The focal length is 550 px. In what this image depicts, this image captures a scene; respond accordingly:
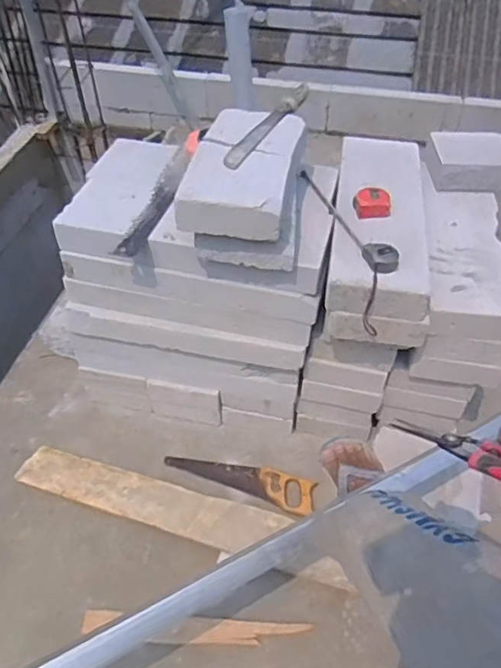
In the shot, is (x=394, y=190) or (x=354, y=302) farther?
(x=394, y=190)

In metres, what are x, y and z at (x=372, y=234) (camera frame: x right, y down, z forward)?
(0.265, -0.216, 1.204)

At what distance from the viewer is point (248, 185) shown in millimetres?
1058

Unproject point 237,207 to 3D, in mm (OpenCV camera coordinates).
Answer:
(-23, -233, 1021)

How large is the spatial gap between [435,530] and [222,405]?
40.10 inches

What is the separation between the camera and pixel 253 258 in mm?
1134

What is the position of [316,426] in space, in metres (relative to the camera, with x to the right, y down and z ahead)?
(0.185, 0.260, 1.563)

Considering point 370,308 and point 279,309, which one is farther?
point 279,309

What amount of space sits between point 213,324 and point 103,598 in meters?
0.689

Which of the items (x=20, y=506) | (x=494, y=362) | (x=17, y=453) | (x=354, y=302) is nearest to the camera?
(x=354, y=302)

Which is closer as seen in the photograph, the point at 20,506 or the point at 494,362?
the point at 494,362

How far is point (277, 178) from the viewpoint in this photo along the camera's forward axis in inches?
42.50

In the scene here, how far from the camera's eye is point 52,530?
136.3 centimetres

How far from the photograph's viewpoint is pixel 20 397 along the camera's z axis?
1686 mm

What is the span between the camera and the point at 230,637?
1217 millimetres

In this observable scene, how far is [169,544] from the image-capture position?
134.1 cm

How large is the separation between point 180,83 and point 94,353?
1767mm

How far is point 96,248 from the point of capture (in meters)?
1.248

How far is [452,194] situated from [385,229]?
36.9 cm

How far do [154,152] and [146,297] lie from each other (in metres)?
0.416

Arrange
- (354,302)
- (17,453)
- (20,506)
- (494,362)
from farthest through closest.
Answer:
1. (17,453)
2. (20,506)
3. (494,362)
4. (354,302)

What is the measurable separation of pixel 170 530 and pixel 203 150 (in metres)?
0.890

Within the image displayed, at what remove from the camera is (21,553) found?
1.339m
